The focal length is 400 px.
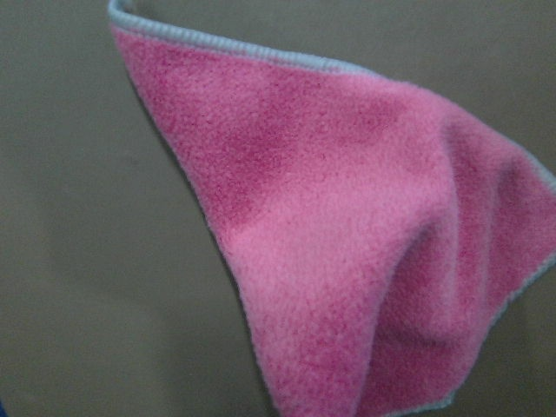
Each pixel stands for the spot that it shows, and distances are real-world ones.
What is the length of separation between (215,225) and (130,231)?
0.129 feet

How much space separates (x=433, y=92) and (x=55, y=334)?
0.20 m

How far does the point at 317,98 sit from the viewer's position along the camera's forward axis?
0.16 m

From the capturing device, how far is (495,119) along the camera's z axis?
16.2 cm

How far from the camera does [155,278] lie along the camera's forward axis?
0.600ft

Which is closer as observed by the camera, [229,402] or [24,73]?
[24,73]

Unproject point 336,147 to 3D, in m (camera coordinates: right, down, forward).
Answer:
(0.023, -0.024, 0.162)

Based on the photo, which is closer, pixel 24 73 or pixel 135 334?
pixel 24 73

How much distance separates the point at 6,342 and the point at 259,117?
164 millimetres

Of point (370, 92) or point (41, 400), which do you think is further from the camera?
point (41, 400)

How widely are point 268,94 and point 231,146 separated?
2.5 centimetres

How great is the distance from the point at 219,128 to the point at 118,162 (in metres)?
0.05

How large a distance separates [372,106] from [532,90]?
0.06 m

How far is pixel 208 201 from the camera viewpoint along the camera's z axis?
16.7 cm

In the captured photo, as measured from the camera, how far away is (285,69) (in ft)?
0.52

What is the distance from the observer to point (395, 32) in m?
0.15

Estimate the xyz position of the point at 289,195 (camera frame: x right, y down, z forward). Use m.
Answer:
(0.004, -0.005, 0.164)

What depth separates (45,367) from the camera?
0.642ft

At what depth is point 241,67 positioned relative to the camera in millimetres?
157

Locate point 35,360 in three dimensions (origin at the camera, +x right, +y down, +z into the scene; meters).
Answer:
(-0.119, 0.075, 0.195)

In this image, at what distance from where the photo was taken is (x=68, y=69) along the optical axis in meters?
0.16
